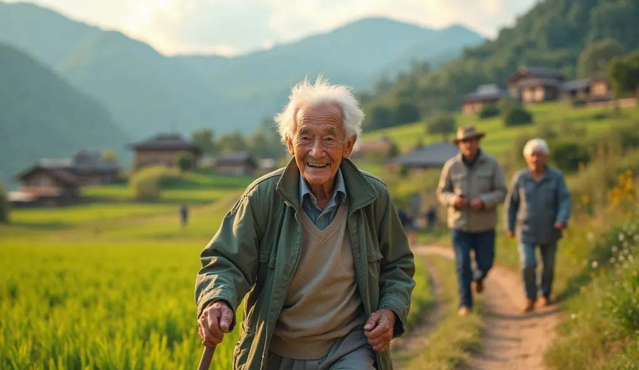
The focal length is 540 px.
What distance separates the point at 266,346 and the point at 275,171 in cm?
87

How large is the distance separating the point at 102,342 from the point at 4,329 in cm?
142

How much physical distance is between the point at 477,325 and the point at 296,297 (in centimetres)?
394

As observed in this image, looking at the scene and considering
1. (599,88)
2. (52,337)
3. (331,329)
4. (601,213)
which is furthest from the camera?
(599,88)

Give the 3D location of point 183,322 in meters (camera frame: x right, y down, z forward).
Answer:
(-1.26, 1.27, 5.04)

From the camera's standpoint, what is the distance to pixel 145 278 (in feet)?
31.9

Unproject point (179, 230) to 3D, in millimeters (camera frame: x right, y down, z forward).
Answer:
(-8685, 2843, 33750)

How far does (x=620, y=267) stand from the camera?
243 inches

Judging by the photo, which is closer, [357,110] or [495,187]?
[357,110]

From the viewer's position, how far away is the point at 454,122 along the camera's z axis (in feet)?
252

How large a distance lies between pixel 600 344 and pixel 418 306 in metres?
2.68

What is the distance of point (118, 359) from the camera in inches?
142

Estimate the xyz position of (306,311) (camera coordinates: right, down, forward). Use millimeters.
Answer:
(-63, 624, 2688)

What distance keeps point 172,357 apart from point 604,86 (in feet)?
268

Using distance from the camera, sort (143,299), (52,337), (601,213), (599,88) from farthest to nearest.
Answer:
(599,88) → (601,213) → (143,299) → (52,337)

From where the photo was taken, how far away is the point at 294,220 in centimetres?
269

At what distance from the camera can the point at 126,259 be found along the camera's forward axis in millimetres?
14852

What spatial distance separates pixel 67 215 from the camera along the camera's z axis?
50.9 m

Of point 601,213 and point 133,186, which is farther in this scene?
point 133,186

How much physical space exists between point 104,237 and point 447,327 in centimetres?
3260

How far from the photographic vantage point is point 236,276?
2557 mm

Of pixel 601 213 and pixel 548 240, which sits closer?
pixel 548 240

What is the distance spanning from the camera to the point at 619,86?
5909 cm
